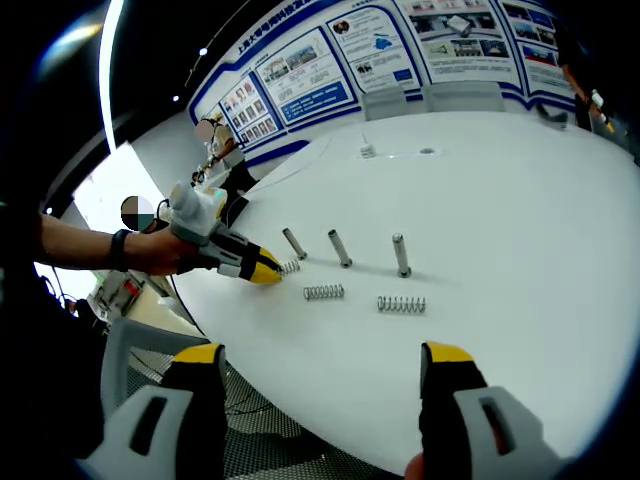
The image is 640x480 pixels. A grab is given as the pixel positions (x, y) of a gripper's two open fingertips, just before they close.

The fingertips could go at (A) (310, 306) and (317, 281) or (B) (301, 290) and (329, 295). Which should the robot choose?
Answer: A

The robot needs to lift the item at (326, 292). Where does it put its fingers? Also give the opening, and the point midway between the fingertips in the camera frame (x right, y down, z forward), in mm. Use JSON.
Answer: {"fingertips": [[314, 311], [321, 276]], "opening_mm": 56, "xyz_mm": [-8, 58, 269]}

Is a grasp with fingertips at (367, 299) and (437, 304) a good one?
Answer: Yes

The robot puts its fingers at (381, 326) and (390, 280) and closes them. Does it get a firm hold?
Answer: No

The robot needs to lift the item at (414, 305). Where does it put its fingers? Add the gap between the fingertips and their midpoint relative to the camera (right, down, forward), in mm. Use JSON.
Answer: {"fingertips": [[372, 302], [431, 304]], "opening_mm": 66, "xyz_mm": [82, 60, 208]}

